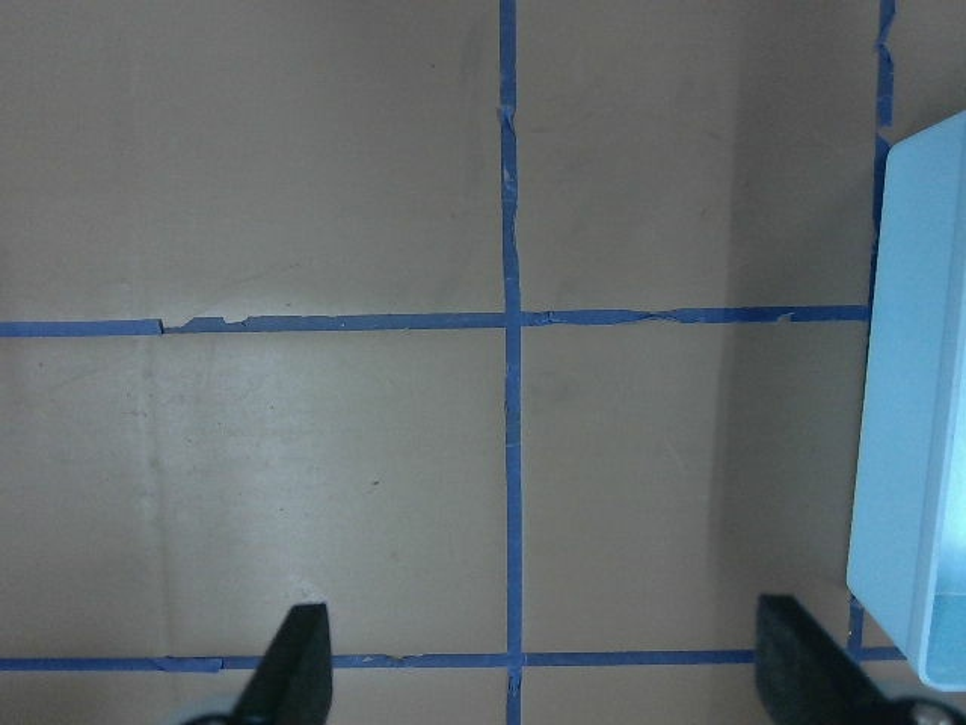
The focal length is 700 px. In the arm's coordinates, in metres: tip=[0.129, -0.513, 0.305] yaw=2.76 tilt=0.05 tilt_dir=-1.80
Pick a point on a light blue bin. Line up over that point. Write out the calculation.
Light blue bin: pixel (907, 552)
Going straight down, the gripper lands at: (509, 419)
Offset right in the picture ≈ 0.223 m
Offset up in the picture ≈ -0.071 m
Picture right, in the arm's axes = (cos(yaw), sin(yaw)) = (cos(2.76), sin(2.76)) = (-0.928, 0.372)
Picture up, in the arm's axes = (-sin(yaw), cos(yaw)) = (-0.372, -0.928)
Move = offset right · picture right + offset up · picture up = 0.223 · (-0.928, 0.372) + (-0.071) · (-0.372, -0.928) = (-0.181, 0.149) m
Goal = tip + move = (0.129, -0.513) + (-0.181, 0.149) = (-0.052, -0.364) m
Distance to move = √((-0.181)² + 0.149²) = 0.234 m
Lined up before the move (within 0.02 m)? 0.234 ≥ 0.02, so no
